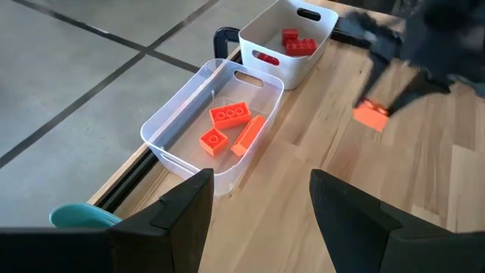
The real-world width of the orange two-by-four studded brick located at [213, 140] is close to 1.5 in.
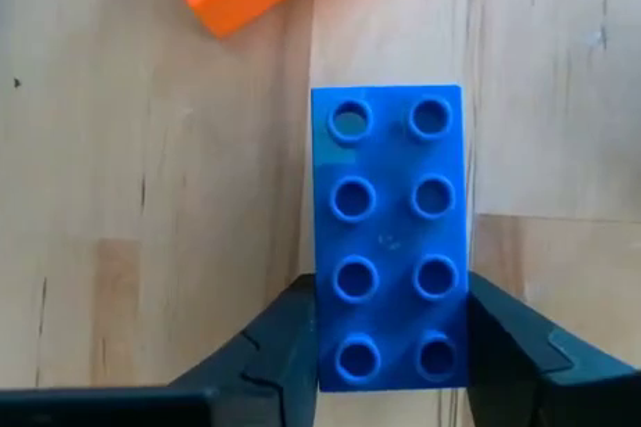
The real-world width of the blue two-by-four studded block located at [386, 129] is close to 1.2 in.
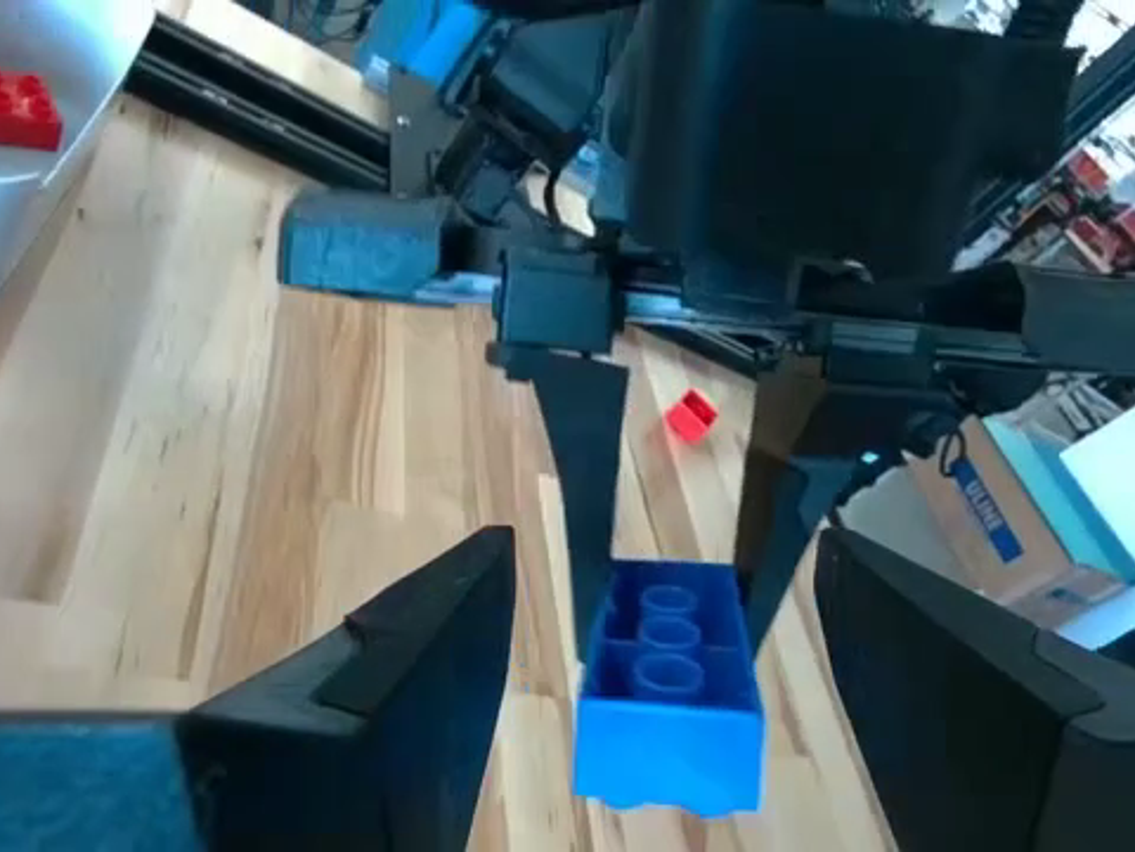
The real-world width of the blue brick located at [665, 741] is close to 1.3 in.
